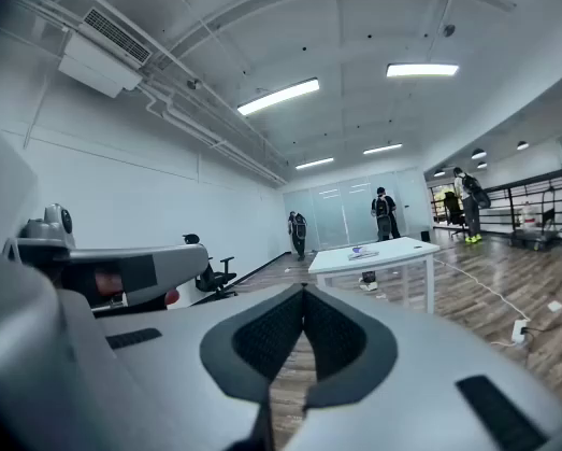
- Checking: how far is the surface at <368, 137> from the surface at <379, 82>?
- 2.41 meters
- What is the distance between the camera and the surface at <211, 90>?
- 1.65 meters
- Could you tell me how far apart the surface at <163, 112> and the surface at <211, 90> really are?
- 0.70 meters
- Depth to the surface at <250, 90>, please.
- 2.38 meters
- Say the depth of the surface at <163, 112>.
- 1.64 meters
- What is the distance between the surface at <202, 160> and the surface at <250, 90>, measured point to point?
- 1.59 meters
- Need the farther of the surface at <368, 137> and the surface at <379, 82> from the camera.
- the surface at <368, 137>
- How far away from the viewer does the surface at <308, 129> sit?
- 4.02 meters
